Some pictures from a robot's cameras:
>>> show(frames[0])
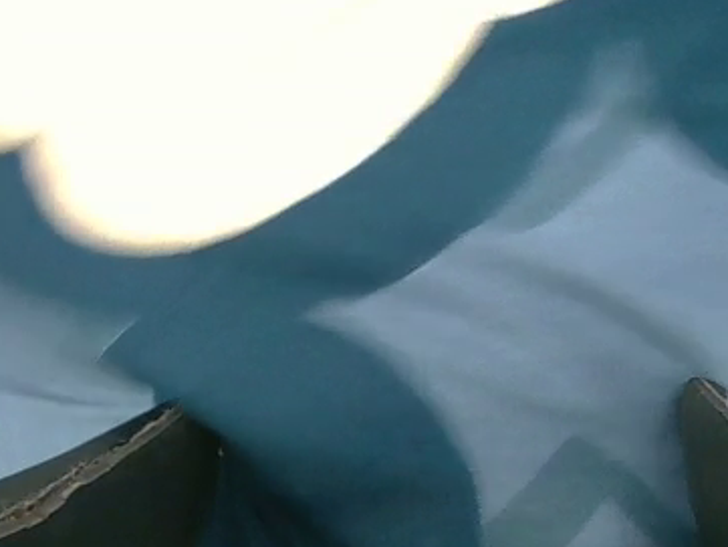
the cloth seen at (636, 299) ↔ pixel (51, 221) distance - 11.5 cm
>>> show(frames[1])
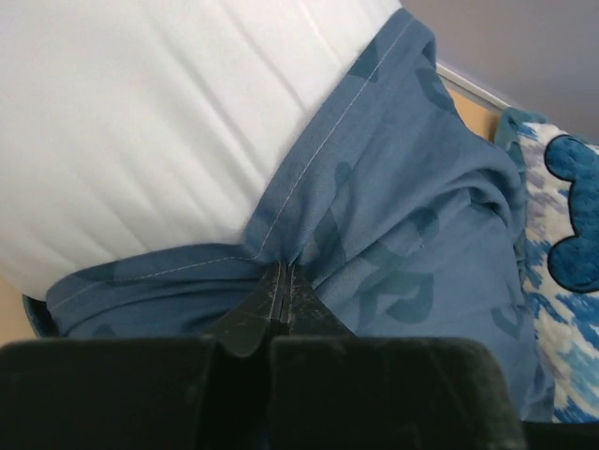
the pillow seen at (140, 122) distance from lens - 12.7 cm
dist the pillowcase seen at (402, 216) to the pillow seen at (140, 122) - 10.6 cm
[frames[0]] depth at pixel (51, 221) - 16.3 cm
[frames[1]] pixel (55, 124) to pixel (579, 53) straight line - 61.3 cm
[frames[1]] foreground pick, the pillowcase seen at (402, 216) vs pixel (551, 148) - the pillowcase seen at (402, 216)
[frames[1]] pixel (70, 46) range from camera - 11.7 cm
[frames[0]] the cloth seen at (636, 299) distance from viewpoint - 15.2 cm
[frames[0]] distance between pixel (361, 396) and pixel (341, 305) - 1.8 cm
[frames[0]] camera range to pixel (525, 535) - 14.9 cm
